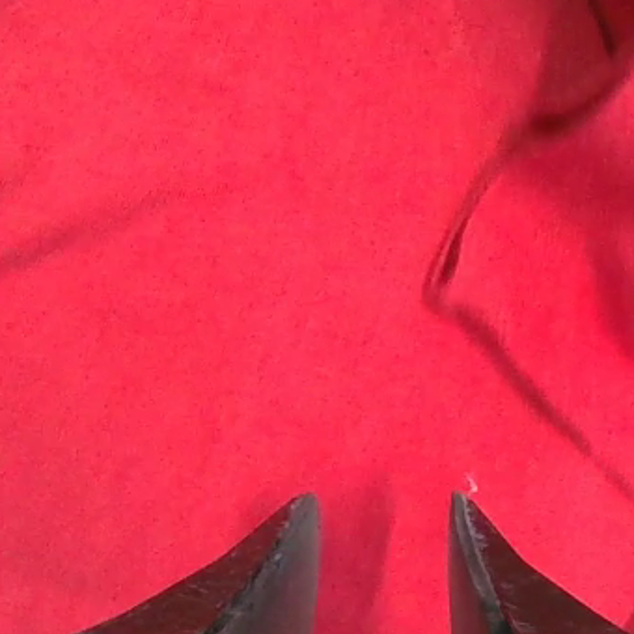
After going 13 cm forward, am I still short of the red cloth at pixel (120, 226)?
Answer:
no
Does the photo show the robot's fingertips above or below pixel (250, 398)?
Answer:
below
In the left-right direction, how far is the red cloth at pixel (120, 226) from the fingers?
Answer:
58 mm left
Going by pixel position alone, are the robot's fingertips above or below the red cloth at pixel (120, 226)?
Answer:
below
